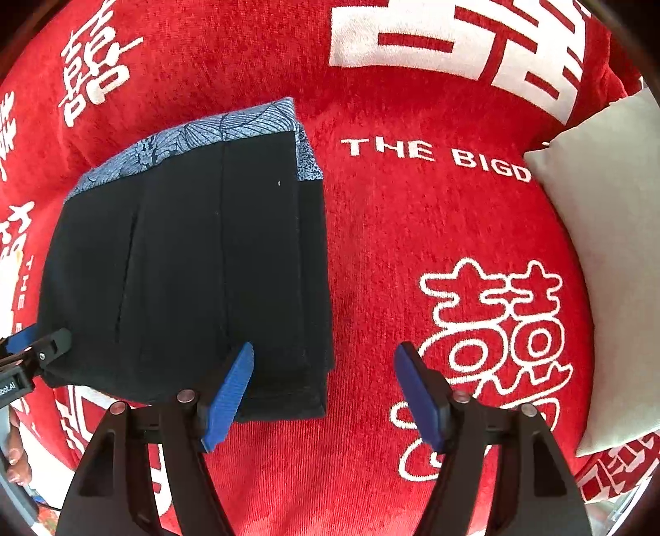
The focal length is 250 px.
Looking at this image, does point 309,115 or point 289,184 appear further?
point 309,115

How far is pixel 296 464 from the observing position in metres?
0.14

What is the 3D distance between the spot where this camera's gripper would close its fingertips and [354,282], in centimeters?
6.6

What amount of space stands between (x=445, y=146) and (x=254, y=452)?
32.6 centimetres

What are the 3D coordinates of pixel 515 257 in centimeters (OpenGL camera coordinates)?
(17.4, 2.1, -18.3)

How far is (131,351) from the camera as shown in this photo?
11.8 cm

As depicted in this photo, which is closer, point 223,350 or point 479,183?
point 223,350

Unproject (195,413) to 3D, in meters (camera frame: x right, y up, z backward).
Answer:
(-0.041, -0.042, -0.066)

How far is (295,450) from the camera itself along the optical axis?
5.76 inches

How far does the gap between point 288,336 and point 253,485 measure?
0.13 meters

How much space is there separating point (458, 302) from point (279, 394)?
5.55 inches

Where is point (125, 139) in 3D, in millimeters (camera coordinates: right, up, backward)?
(-258, 185, -216)

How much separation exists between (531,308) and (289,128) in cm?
23.6

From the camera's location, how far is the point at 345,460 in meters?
0.14

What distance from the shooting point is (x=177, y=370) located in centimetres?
11.6

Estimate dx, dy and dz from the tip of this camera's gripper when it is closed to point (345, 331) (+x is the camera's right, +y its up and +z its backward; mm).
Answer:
(14, 2, -41)

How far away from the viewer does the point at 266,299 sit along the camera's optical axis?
123 mm

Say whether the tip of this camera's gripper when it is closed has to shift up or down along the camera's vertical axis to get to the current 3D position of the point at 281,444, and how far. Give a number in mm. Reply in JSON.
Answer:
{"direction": "down", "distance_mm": 75}

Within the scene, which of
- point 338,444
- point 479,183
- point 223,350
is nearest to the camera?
point 223,350

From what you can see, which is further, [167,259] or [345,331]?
[345,331]

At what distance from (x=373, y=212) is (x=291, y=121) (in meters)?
0.10

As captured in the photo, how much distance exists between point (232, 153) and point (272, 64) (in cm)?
13.3

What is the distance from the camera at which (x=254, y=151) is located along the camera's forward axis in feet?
0.44

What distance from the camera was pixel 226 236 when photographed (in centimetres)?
12.7

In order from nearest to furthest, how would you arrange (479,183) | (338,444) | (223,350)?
(223,350) → (338,444) → (479,183)

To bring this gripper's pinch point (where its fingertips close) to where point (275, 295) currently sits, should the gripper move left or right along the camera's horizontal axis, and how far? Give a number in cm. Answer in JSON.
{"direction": "left", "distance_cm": 2.4}

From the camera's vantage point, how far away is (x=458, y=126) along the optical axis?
224 mm
